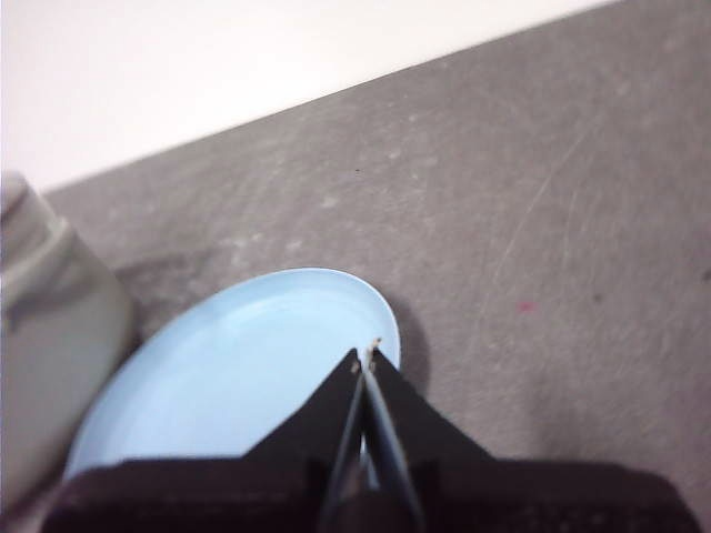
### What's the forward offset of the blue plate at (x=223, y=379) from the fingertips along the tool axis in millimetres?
157mm

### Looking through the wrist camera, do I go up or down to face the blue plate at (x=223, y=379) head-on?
Down

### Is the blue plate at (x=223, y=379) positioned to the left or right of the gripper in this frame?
Left

